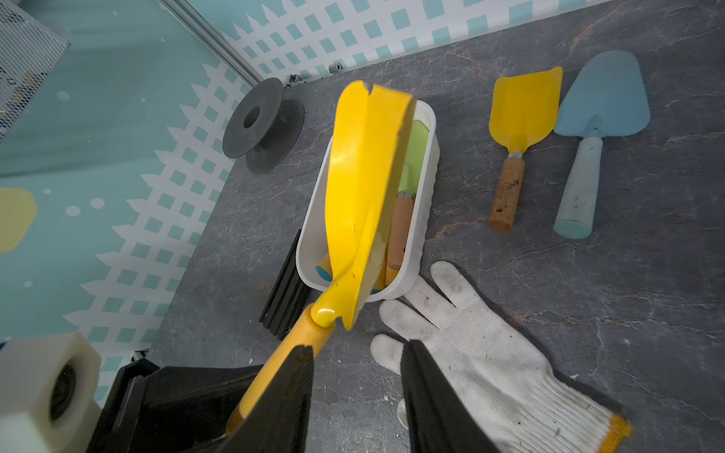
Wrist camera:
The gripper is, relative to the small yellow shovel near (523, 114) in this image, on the left.
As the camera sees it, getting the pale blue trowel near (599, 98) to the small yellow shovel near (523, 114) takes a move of 55 mm left, 1 mm down and 38 mm forward.
